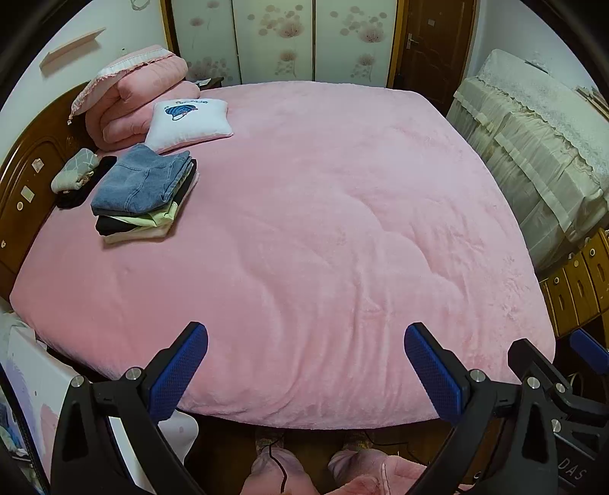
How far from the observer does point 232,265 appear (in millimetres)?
504

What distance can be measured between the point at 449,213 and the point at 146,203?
2.798ft

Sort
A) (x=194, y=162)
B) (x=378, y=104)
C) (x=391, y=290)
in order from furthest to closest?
(x=378, y=104) → (x=194, y=162) → (x=391, y=290)

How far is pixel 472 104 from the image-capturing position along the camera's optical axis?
1.138 metres

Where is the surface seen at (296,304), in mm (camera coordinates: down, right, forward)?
(92, -12, 454)

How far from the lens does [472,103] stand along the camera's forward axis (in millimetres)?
1138

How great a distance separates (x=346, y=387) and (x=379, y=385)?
0.206 feet

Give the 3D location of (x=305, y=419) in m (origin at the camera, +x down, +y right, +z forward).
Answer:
(0.292, 0.005, 0.351)

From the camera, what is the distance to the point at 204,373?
381 millimetres

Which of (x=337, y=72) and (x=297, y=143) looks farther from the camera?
(x=337, y=72)

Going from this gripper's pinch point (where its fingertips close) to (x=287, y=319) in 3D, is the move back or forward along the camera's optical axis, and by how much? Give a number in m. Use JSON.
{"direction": "forward", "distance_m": 0.308}

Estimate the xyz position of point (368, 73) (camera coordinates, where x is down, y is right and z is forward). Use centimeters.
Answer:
(-170.1, 60.7, 156.7)

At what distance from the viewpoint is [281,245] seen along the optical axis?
52.5cm

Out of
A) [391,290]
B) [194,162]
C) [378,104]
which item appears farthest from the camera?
[378,104]

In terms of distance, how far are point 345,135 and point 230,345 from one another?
0.798 metres

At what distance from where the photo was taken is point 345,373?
0.383 metres

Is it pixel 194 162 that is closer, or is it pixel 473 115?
pixel 194 162

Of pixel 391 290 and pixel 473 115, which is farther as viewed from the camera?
pixel 473 115

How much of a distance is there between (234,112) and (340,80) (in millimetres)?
1374

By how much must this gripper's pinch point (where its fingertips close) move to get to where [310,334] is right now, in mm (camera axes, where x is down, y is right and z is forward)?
(108, 15, 293)

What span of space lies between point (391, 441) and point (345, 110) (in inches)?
58.91

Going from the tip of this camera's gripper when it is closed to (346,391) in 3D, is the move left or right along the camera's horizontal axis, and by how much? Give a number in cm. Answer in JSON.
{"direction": "right", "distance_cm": 8.2}

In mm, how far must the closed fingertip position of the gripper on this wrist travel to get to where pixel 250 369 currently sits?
324

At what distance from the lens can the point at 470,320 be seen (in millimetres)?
414

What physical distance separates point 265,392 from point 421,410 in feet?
0.999

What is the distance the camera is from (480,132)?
3.729ft

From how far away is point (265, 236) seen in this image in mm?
541
